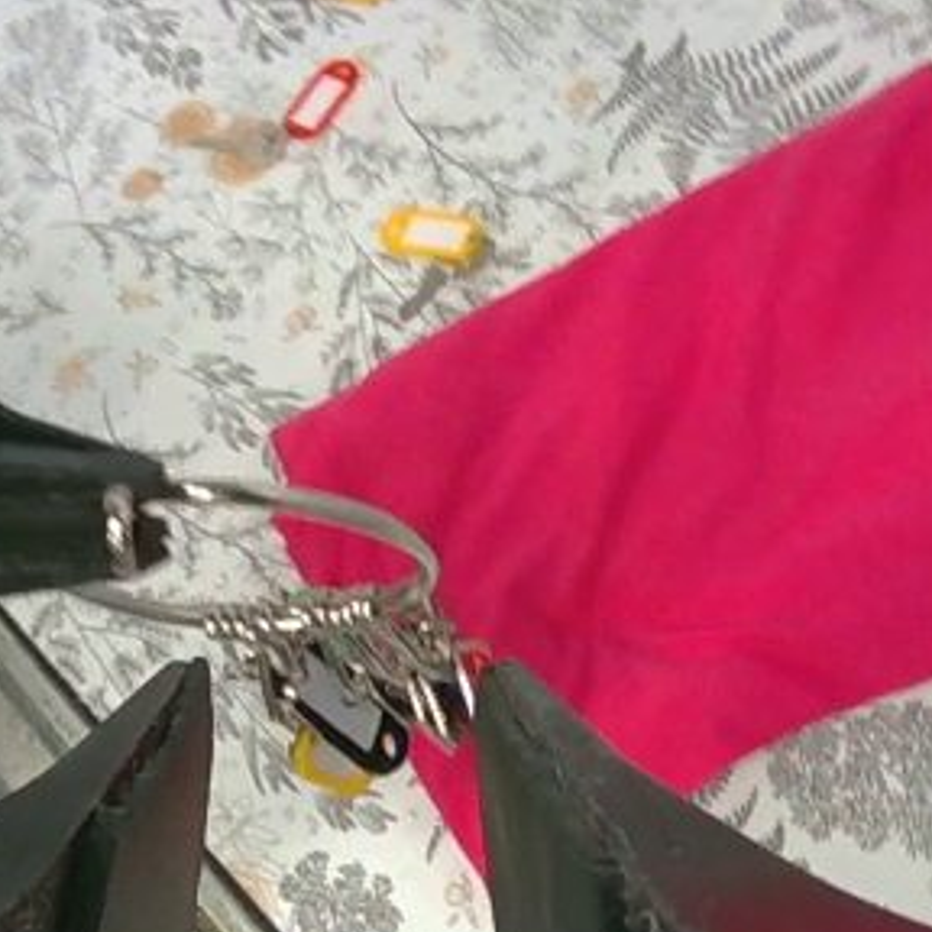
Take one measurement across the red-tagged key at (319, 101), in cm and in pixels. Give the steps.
True size ≈ 4.8 cm
Edges: (294, 138), (348, 61)
Size in the image = √((348 - 294)² + (138 - 61)²) = 94 px
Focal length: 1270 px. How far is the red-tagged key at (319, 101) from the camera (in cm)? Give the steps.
Distance from the camera = focal length · true size / size in the image = 1270 · 4.8 / 94 = 64.9 cm
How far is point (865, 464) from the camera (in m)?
0.446
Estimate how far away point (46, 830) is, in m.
0.093
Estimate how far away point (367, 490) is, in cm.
49.8
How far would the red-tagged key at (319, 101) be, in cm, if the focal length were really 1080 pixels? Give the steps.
Distance from the camera = focal length · true size / size in the image = 1080 · 4.8 / 94 = 55.1 cm
